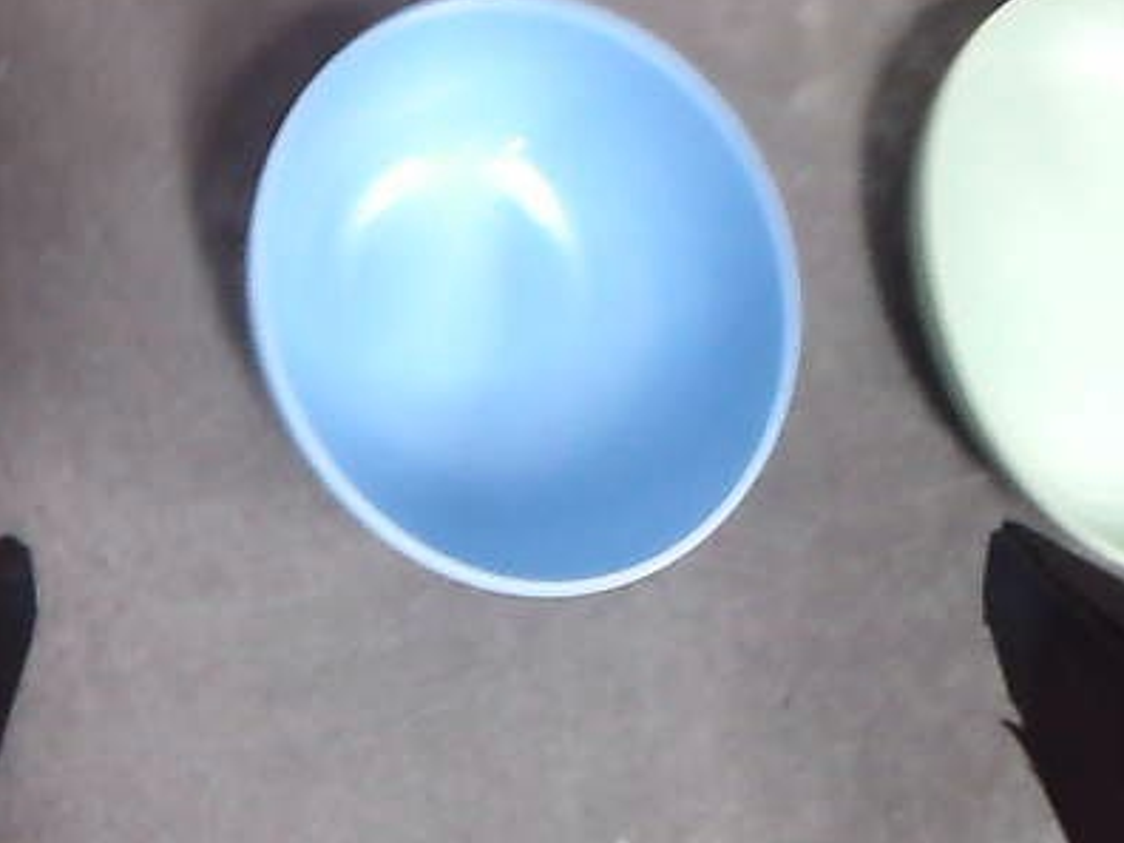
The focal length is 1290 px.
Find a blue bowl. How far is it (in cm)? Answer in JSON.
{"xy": [529, 310], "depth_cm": 34.3}
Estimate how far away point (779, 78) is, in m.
0.401
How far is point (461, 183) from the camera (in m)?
0.338
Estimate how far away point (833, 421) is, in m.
0.386
